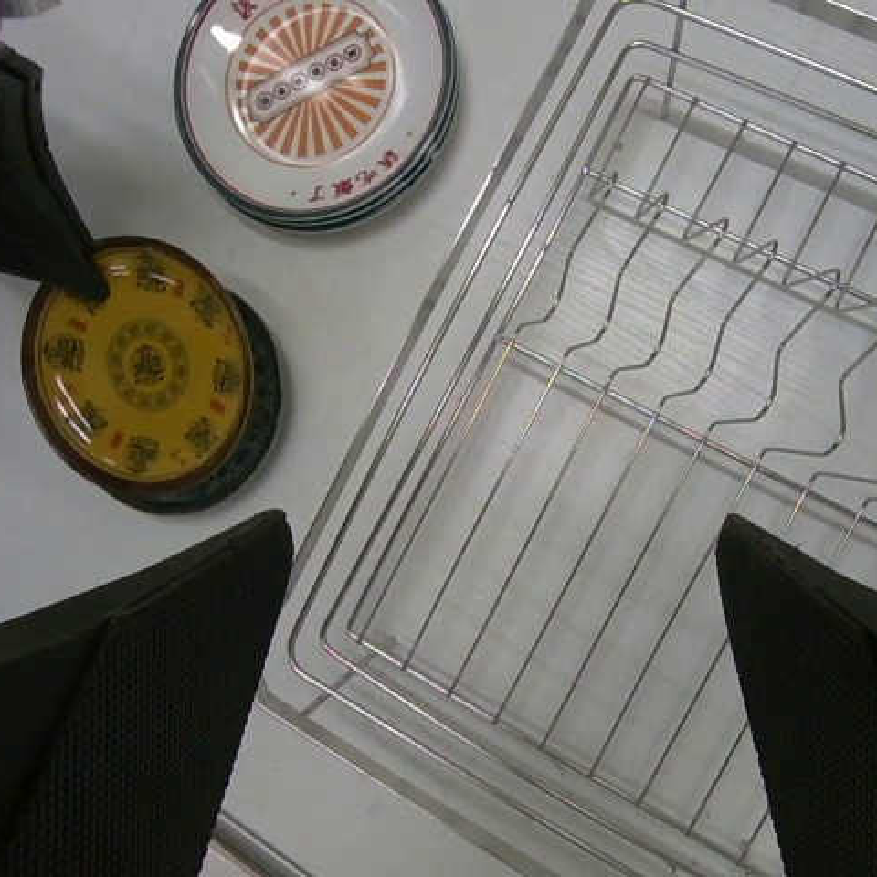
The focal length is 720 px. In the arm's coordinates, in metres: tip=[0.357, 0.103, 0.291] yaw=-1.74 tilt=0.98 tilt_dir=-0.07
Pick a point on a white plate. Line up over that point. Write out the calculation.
White plate: at (309, 101)
Where the gripper would land: (589, 517)
Error right in the image ≈ -0.173 m
Error up in the image ≈ 0.257 m
Image right, in the arm's axes = (cos(yaw), sin(yaw)) = (cos(-1.74), sin(-1.74)) = (-0.168, -0.986)
Image up, in the arm's axes = (-sin(yaw), cos(yaw)) = (0.986, -0.168)
Move = error right × image right + error up × image up = -0.173 × (-0.168, -0.986) + 0.257 × (0.986, -0.168) = (0.282, 0.127) m
Goal = tip + move = (0.357, 0.103) + (0.282, 0.127) = (0.639, 0.230) m
Length of the move = √(0.282² + 0.127²) = 0.309 m
Lined up before moving (within 0.02 m)? 0.309 ≥ 0.02, so no
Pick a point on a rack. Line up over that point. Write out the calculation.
Rack: at (753, 269)
Where the gripper would land: (589, 517)
Error right in the image ≈ 0.095 m
Error up in the image ≈ 0.144 m
Image right, in the arm's axes = (cos(yaw), sin(yaw)) = (cos(-1.74), sin(-1.74)) = (-0.168, -0.986)
Image up, in the arm's axes = (-sin(yaw), cos(yaw)) = (0.986, -0.168)
Move = error right × image right + error up × image up = 0.095 × (-0.168, -0.986) + 0.144 × (0.986, -0.168) = (0.126, -0.118) m
Goal = tip + move = (0.357, 0.103) + (0.126, -0.118) = (0.483, -0.015) m
Length of the move = √(0.126² + (-0.118)²) = 0.173 m
Lined up before moving (within 0.02 m)? 0.173 ≥ 0.02, so no
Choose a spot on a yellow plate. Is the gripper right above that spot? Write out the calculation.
Yellow plate: at (139, 375)
Where the gripper would land: (589, 517)
Error right in the image ≈ -0.269 m
Error up in the image ≈ 0.083 m
Image right, in the arm's axes = (cos(yaw), sin(yaw)) = (cos(-1.74), sin(-1.74)) = (-0.168, -0.986)
Image up, in the arm's axes = (-sin(yaw), cos(yaw)) = (0.986, -0.168)
Move = error right × image right + error up × image up = -0.269 × (-0.168, -0.986) + 0.083 × (0.986, -0.168) = (0.127, 0.251) m
Goal = tip + move = (0.357, 0.103) + (0.127, 0.251) = (0.484, 0.354) m
Length of the move = √(0.127² + 0.251²) = 0.281 m
Lined up (within 0.02 m)? 0.281 ≥ 0.02, so no
